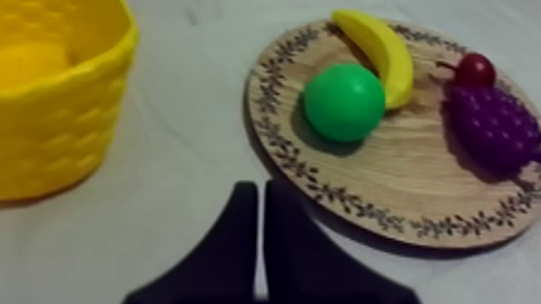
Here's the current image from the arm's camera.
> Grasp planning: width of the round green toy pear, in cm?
6.7 centimetres
